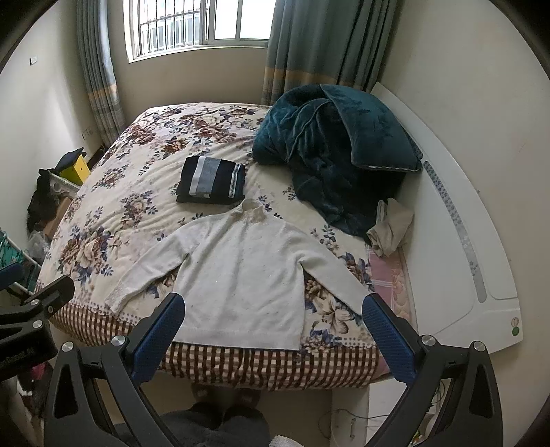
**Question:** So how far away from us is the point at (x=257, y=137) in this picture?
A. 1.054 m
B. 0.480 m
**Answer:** A

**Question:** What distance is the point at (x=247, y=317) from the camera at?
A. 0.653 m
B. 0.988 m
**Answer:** A

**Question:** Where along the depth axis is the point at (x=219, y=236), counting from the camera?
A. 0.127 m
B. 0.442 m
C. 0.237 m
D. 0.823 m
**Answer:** D

